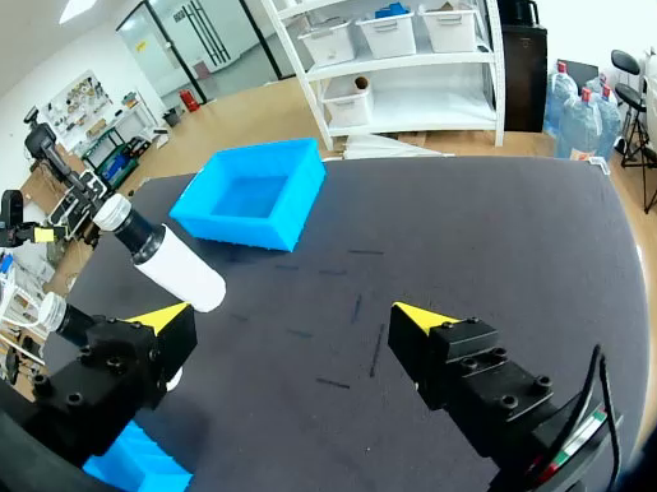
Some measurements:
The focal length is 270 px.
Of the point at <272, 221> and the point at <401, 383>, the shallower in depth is the point at <401, 383>.
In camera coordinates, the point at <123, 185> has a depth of 3.006 meters.
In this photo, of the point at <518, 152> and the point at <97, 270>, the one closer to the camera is the point at <97, 270>.
